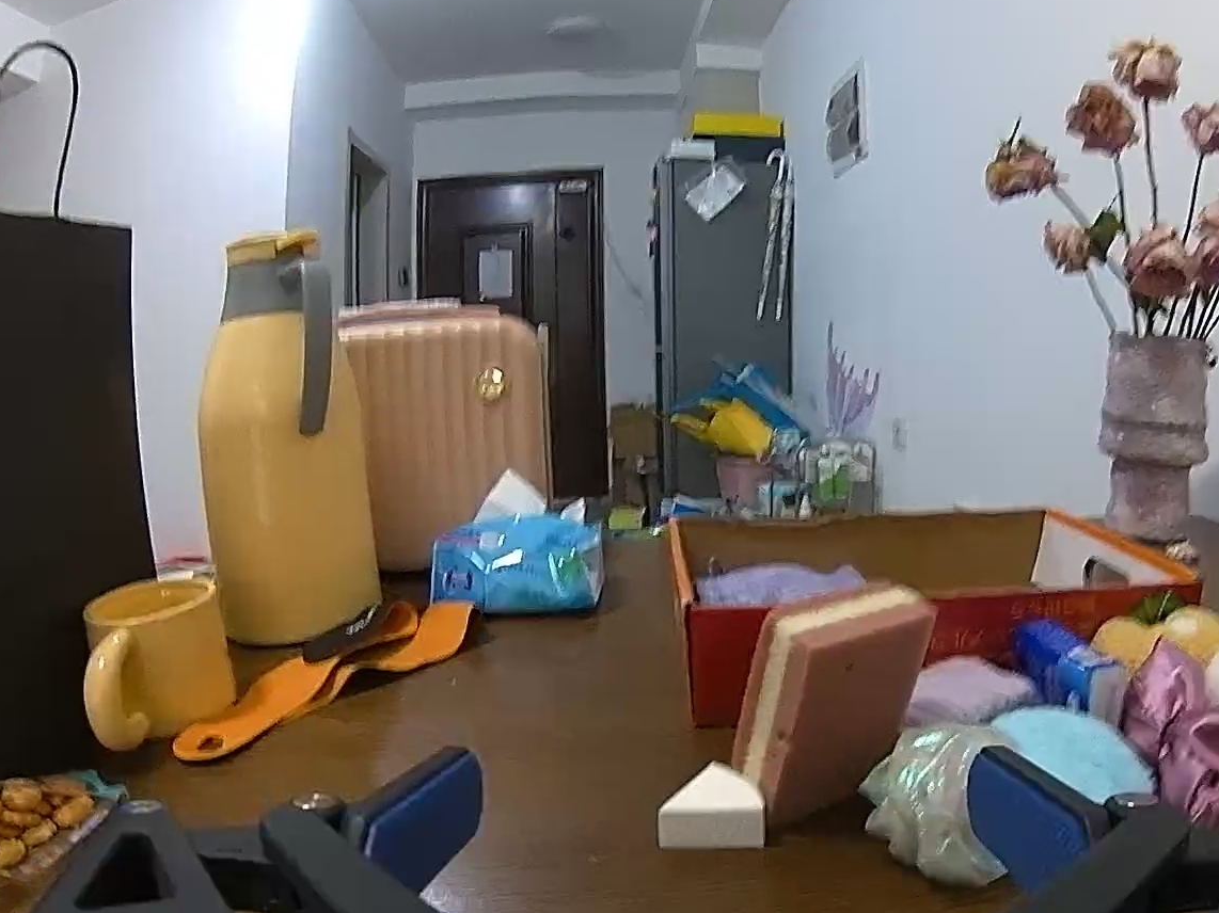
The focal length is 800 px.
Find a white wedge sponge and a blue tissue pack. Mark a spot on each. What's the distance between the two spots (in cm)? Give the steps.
White wedge sponge: at (711, 809), depth ≈ 31.8 cm
Blue tissue pack: at (519, 569), depth ≈ 59.9 cm
Offset in the image plane ≈ 18.1 cm
Depth offset = 59.9 - 31.8 = 28.1 cm
Total distance = √(offset in the image plane² + depth offset²) = √(18.1² + 28.1²) = 33.4 cm
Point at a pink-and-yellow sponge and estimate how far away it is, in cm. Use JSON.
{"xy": [839, 702], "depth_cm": 31.5}
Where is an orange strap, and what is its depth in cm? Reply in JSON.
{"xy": [327, 681], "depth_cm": 46.0}
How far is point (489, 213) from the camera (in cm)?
451.4
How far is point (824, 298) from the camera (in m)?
2.811
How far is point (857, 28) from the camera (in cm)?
215.5
